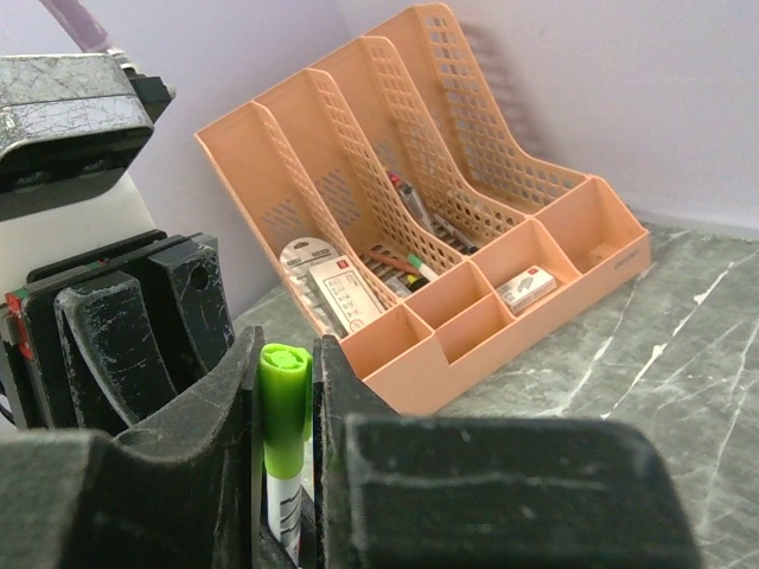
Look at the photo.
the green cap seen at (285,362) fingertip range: 1.0 inches
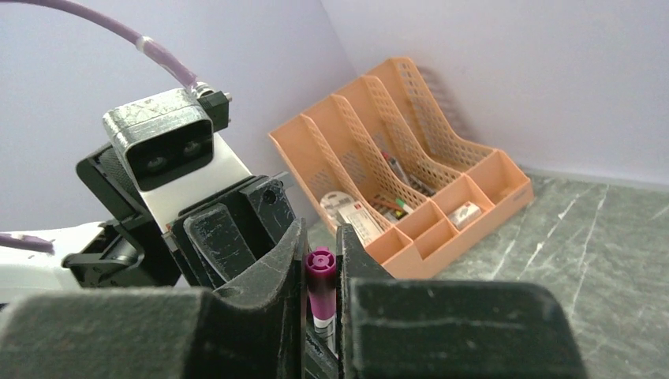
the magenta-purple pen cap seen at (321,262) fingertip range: 1.0 inches
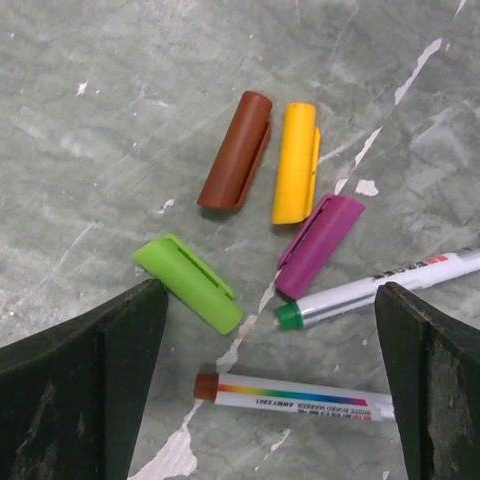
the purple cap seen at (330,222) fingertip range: 1.3 inches
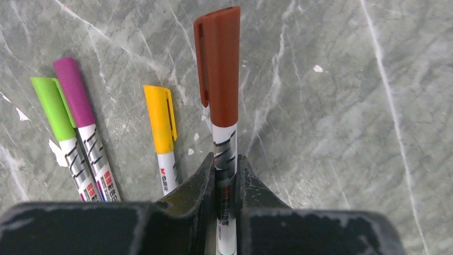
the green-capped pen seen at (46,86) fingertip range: 4.7 inches
